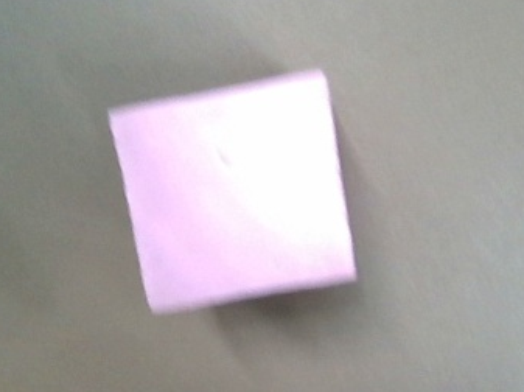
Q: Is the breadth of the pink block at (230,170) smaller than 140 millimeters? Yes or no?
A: yes
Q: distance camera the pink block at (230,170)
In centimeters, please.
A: 17.3 centimeters
